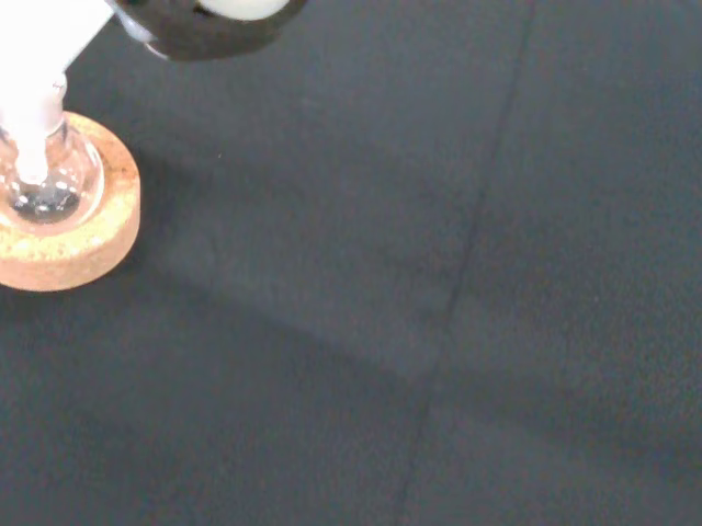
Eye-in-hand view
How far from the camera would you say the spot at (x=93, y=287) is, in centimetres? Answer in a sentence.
The spot at (x=93, y=287) sits 30.1 centimetres from the camera.
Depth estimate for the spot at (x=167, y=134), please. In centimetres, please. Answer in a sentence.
The spot at (x=167, y=134) has a depth from the camera of 34.9 centimetres.
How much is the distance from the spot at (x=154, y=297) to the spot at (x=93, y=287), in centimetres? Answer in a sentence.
As the crow flies, the spot at (x=154, y=297) to the spot at (x=93, y=287) is 2.6 centimetres.
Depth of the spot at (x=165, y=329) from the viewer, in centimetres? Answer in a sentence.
The spot at (x=165, y=329) has a depth from the camera of 30.1 centimetres.
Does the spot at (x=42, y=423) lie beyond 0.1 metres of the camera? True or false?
True.
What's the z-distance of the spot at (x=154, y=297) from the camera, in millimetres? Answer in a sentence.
The z-distance from the camera to the spot at (x=154, y=297) is 306 millimetres.
